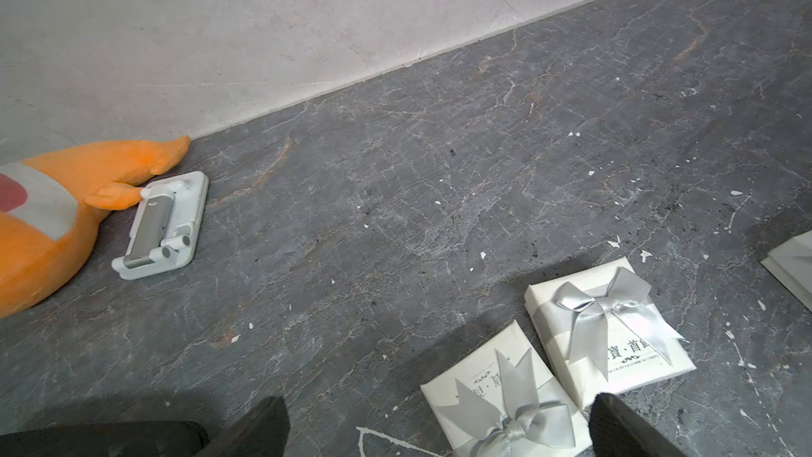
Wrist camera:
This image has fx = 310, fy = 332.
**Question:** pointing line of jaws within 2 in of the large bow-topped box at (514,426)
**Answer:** No.

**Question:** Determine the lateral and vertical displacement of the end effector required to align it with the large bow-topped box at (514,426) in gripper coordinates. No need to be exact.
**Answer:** In the end effector's frame, pointing the fingers straight at the large bow-topped box at (514,426) calls for a shift of 2 in to the right and 3 in down.

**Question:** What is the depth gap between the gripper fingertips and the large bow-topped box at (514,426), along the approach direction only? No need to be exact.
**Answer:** To be level with the large bow-topped box at (514,426), the gripper must still advance 2 in.

